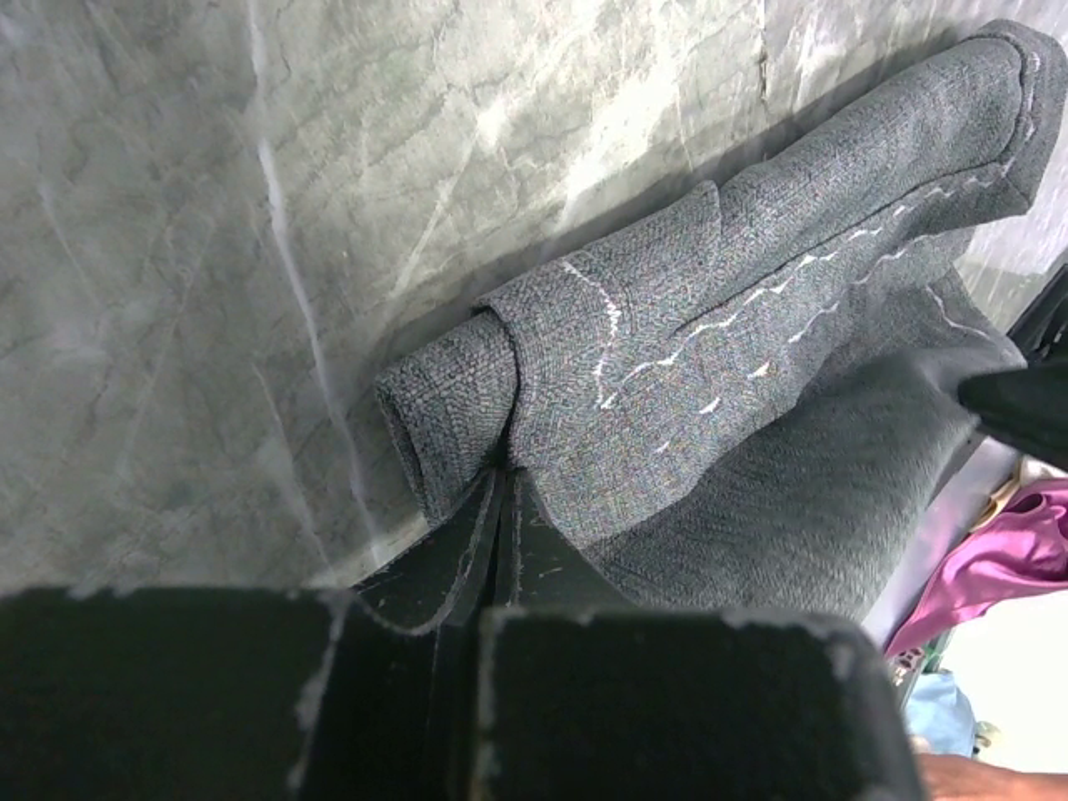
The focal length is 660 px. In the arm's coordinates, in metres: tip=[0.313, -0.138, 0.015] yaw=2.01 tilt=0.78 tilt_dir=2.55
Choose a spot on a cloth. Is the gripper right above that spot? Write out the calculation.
Cloth: pixel (788, 317)
Going straight down, the gripper lands at: (483, 465)
Offset right in the picture ≈ 0.103 m
Offset up in the picture ≈ 0.017 m
Picture right, in the arm's axes = (cos(yaw), sin(yaw)) = (cos(2.01), sin(2.01)) = (-0.425, 0.905)
Picture up, in the arm's axes = (-sin(yaw), cos(yaw)) = (-0.905, -0.425)
Move = offset right * picture right + offset up * picture up = 0.103 * (-0.425, 0.905) + 0.017 * (-0.905, -0.425) = (-0.059, 0.086) m
Goal = tip + move = (0.313, -0.138) + (-0.059, 0.086) = (0.254, -0.052) m
Length of the move = sqrt((-0.059)^2 + 0.086^2) = 0.104 m
Lined up (within 0.02 m)? 0.104 >= 0.02, so no
